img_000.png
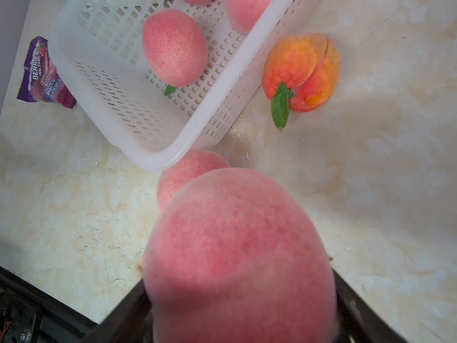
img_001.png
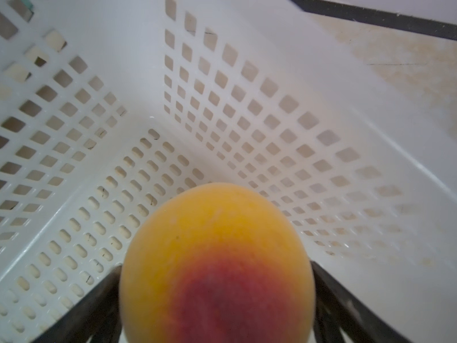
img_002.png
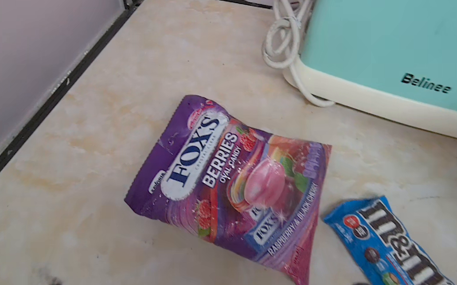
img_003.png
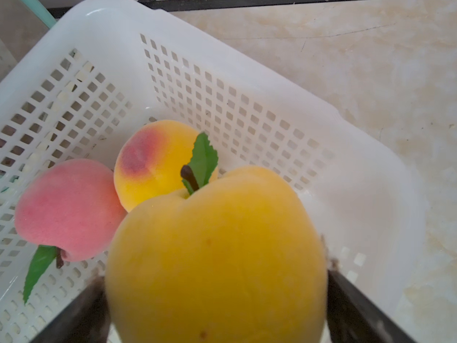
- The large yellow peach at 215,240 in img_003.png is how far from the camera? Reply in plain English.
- 7.9 centimetres or so.
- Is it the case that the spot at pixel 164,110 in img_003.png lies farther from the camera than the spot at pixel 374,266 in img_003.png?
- Yes.
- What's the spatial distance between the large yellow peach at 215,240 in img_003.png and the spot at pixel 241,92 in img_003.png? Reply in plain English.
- About 10.9 centimetres apart.
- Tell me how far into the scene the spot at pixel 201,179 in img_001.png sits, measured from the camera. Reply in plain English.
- Roughly 15.5 centimetres from the viewpoint.
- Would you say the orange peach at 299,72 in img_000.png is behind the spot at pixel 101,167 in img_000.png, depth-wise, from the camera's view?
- No.
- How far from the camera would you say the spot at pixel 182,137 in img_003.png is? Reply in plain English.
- It's roughly 18.2 centimetres from the lens.
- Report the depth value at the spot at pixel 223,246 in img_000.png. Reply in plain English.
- Roughly 6.4 centimetres.
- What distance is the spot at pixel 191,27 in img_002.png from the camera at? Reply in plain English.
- The camera is 44.2 centimetres from the spot at pixel 191,27 in img_002.png.
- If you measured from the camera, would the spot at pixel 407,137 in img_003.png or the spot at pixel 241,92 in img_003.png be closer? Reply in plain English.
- Closer: the spot at pixel 241,92 in img_003.png
